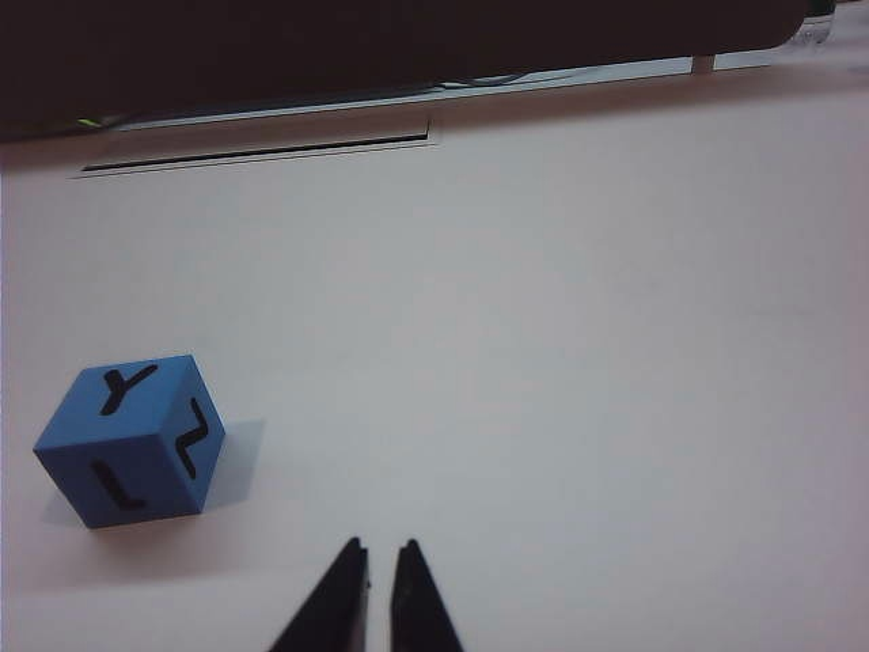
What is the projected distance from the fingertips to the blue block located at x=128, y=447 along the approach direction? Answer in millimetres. 115 millimetres
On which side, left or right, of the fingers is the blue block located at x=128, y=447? left
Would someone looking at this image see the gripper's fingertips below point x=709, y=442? yes
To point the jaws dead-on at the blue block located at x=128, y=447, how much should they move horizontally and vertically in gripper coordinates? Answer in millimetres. 115 millimetres to the left / 84 millimetres down
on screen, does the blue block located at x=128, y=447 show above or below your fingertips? above
